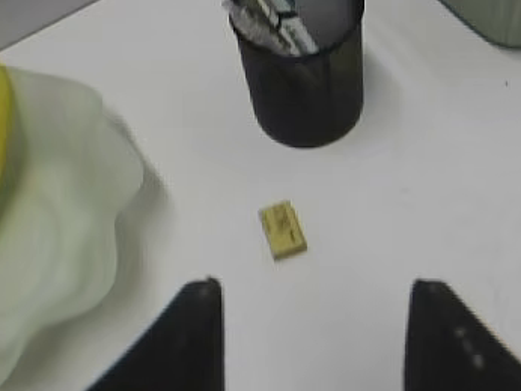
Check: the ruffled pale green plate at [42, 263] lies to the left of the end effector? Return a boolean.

True

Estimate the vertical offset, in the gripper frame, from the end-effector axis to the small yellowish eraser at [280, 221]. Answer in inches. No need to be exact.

5 inches down

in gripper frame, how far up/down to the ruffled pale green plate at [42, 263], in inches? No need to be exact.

7 inches down

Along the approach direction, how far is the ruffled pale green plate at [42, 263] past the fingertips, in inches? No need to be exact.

12 inches

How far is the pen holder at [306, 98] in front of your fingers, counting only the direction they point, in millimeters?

329 millimeters

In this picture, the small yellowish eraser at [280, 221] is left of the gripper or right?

Left

